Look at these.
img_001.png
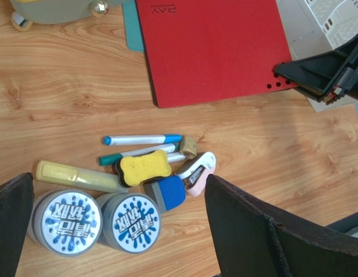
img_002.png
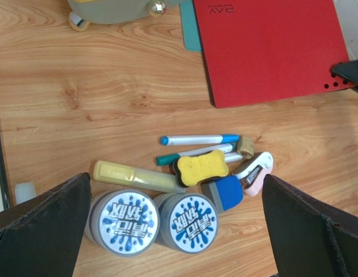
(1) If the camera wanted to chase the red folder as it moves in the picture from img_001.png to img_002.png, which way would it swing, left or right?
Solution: right
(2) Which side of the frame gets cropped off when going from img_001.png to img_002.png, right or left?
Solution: right
